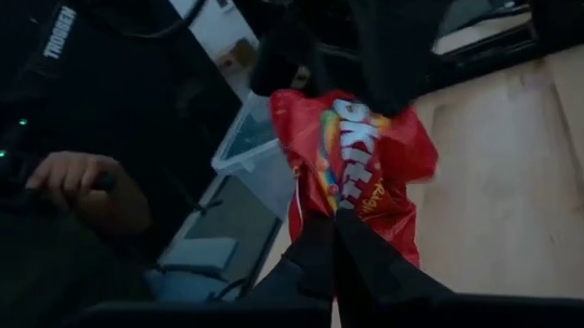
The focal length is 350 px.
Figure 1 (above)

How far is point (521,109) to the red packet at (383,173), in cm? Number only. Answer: 37.7
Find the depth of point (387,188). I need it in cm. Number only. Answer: 11.3
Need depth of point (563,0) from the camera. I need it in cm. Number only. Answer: 40.9
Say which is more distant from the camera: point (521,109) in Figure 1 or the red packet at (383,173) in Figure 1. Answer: point (521,109) in Figure 1
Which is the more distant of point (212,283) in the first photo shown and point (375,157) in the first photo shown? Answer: point (212,283) in the first photo shown
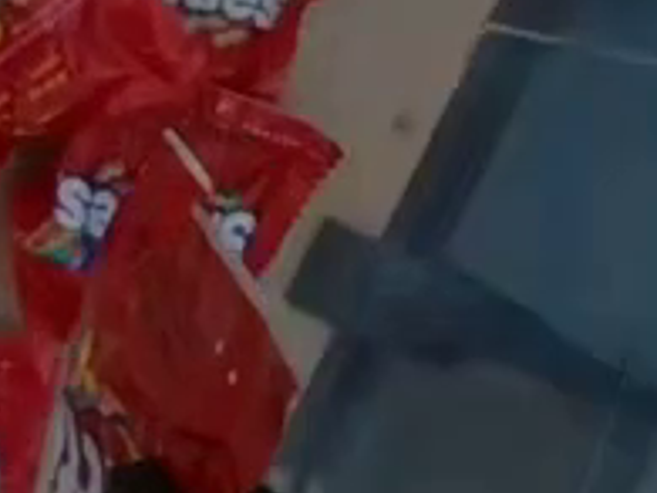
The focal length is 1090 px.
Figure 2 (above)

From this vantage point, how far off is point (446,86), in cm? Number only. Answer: 31.1
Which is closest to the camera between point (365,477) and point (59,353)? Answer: point (59,353)
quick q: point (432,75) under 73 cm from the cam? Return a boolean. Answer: true
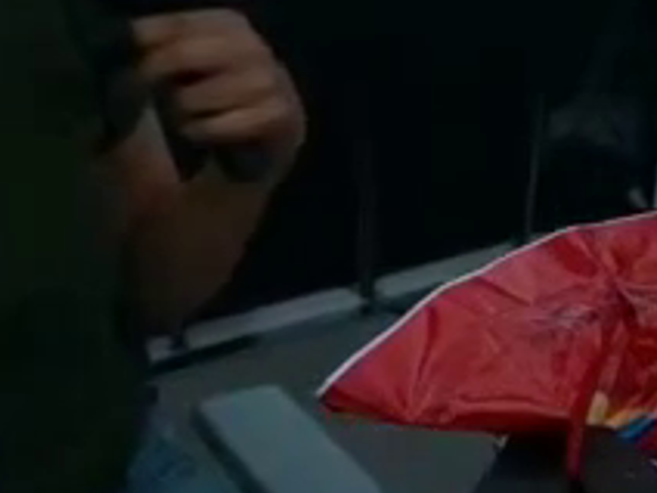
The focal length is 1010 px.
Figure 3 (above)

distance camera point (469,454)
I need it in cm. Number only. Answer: 210.6
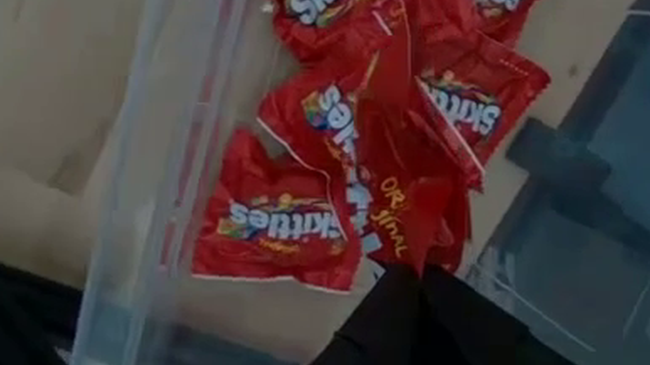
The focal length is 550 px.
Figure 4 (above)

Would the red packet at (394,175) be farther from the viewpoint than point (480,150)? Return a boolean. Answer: false
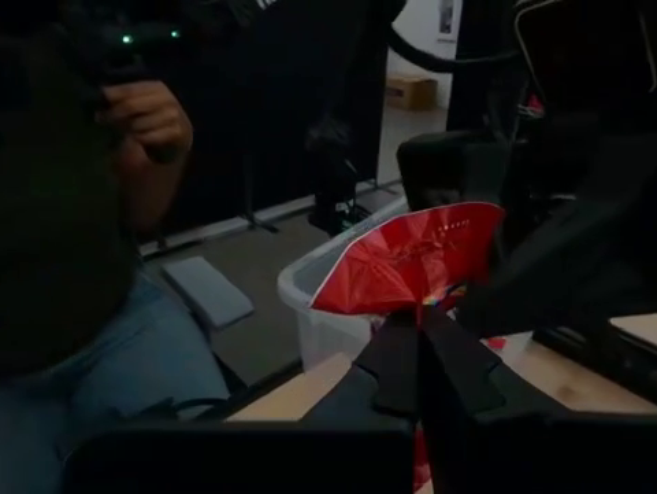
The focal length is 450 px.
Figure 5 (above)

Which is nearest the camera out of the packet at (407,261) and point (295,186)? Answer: packet at (407,261)
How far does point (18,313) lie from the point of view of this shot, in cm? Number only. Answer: 63.9
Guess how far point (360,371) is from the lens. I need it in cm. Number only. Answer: 7.2
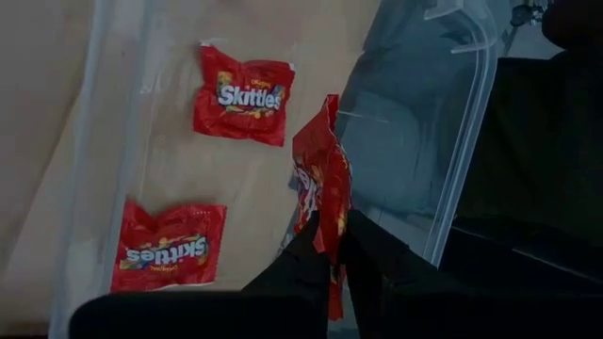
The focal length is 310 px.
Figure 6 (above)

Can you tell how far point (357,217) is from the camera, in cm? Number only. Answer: 9.7
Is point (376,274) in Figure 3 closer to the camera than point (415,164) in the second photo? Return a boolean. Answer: false
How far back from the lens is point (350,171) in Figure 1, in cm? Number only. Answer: 10.4
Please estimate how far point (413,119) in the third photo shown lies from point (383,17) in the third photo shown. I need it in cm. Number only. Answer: 29.4
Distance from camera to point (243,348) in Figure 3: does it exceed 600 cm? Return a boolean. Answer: false
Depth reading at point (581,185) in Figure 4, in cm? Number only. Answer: 29.5
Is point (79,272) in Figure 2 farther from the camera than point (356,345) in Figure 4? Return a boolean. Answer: true
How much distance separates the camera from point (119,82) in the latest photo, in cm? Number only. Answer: 20.0
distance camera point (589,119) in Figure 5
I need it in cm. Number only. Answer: 16.5
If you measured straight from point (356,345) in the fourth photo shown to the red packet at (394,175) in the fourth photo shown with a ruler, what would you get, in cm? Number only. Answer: 5.3
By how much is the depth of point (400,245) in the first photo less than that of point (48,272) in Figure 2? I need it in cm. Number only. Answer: 13.1
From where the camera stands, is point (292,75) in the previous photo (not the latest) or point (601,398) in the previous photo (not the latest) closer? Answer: point (601,398) in the previous photo (not the latest)
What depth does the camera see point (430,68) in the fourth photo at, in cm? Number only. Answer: 23.9
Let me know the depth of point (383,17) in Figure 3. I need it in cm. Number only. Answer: 258.6
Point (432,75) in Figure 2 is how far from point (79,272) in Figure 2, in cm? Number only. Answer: 11.5
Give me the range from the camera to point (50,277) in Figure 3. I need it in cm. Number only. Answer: 69.3
